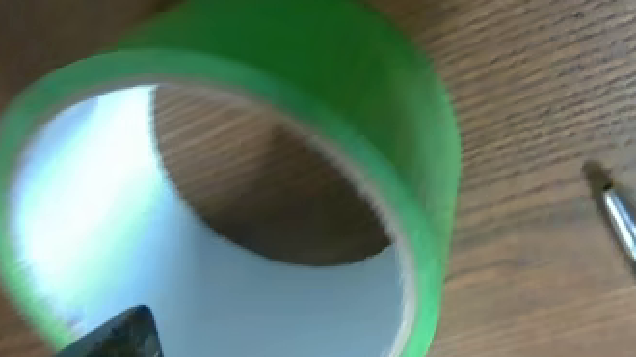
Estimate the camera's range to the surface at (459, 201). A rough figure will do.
160 mm

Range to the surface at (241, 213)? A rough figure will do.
181 mm

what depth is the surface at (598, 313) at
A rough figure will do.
167 mm

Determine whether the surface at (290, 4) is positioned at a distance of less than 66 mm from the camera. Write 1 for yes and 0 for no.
0

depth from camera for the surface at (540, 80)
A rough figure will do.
137 mm

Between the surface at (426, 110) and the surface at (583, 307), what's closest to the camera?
The surface at (426, 110)

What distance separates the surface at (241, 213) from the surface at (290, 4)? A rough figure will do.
73 mm

